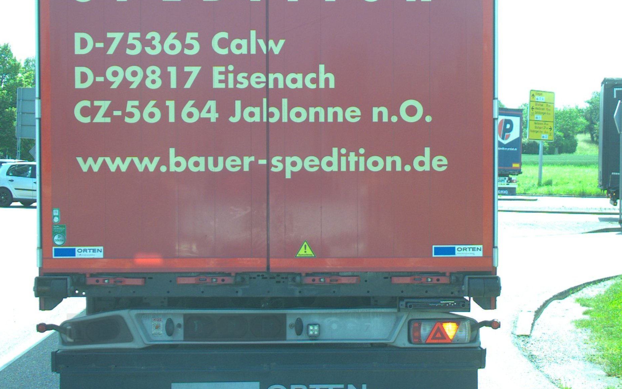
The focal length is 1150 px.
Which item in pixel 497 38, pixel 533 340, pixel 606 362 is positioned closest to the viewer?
pixel 497 38

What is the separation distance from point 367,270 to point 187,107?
1.33 metres

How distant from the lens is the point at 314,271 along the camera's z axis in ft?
20.7

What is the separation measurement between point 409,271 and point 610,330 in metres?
5.54

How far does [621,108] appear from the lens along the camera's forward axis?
106 feet

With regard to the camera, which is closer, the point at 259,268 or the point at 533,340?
the point at 259,268

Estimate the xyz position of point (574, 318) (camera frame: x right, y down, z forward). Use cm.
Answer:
(277, 130, 1213)

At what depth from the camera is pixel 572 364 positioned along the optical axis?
9.47 m

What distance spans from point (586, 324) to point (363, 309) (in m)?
3.85

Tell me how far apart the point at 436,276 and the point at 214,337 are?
130cm

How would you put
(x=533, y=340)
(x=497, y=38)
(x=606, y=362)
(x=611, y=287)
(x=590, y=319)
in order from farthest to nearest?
(x=611, y=287) → (x=590, y=319) → (x=533, y=340) → (x=606, y=362) → (x=497, y=38)

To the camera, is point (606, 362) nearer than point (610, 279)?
Yes

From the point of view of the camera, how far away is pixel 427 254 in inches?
261

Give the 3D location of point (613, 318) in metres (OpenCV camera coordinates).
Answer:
(3.13, 1.27, 11.95)

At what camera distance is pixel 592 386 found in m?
8.62

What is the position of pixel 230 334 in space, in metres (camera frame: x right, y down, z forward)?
(-0.46, 0.80, 6.62)

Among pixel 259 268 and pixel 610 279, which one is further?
pixel 610 279

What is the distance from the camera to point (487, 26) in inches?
240

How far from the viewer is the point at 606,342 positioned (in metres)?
10.5

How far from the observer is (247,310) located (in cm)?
868

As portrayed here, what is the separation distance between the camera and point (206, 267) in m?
6.28

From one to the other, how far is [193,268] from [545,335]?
18.1 ft

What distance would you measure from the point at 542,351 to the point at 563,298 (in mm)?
3048
